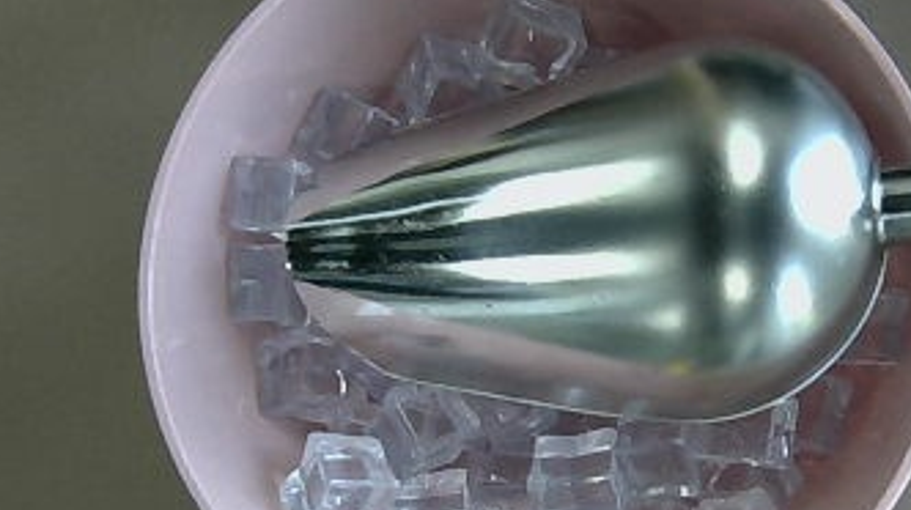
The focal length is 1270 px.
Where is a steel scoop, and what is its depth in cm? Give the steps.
Location: (654, 237)
Edges: (762, 49), (856, 330)
Size in the image = sqrt((856 - 762)^2 + (330 - 49)^2) = 296 px
Actual size: about 7.0 cm
Depth = focal length * actual size / size in the image = 1270 * 7.0 / 296 = 30.0 cm
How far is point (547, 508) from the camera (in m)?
0.35
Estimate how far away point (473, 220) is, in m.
0.31
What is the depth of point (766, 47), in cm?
30.2
